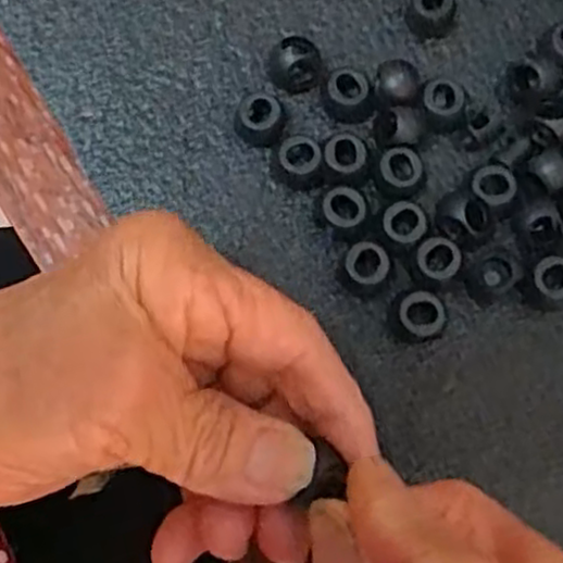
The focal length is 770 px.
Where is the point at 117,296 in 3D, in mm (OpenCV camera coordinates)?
(-38, 3, 177)

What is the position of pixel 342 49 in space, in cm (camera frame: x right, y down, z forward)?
(2.2, -8.4, 27.5)

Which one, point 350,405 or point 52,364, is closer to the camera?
point 52,364

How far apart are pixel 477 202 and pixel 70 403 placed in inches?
5.81

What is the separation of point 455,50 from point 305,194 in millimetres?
78

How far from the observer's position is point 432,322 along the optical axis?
0.800ft

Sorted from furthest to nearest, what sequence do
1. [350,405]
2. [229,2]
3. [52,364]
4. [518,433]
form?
[229,2], [518,433], [350,405], [52,364]

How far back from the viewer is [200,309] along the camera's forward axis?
182 millimetres

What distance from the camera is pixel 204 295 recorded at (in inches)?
7.09

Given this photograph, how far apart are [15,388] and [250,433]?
0.193 feet

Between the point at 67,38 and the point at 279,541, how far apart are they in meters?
0.183

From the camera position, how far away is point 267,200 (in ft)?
0.857

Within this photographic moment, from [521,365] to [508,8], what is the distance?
13.1 centimetres

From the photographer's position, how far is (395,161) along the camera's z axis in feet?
0.862

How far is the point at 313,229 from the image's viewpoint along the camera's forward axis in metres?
0.258

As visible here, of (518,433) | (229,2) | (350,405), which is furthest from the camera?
(229,2)

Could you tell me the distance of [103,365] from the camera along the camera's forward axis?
0.172 meters

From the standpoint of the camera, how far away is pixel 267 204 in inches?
10.27

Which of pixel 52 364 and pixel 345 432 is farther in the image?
pixel 345 432

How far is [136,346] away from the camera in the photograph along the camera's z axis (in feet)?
0.580

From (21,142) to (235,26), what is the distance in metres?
0.089

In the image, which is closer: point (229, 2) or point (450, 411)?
point (450, 411)

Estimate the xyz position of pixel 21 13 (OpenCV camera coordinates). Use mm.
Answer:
(-96, -98, 271)
